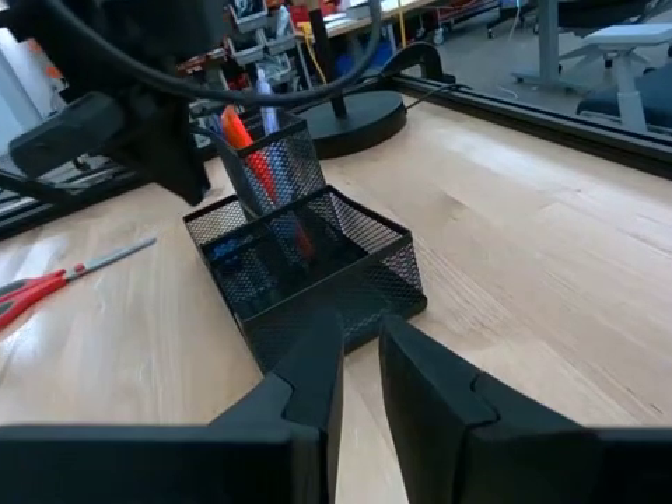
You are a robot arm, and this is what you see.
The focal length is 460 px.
**Find the distance between pixel (205,412) and the camera.**
About 0.251 m

**distance from camera to pixel (574,86)?**
About 2.681 m

**Pick the nearer of pixel (262,240) and pixel (504,30).**
Pixel (262,240)

**how far pixel (129,177) from pixel (262,240)**
About 0.403 m

**Tell me the distance between the camera and pixel (129,177).**
About 0.621 m

**How far away does pixel (174,347) sit from the point where this was shot?**
About 0.307 m

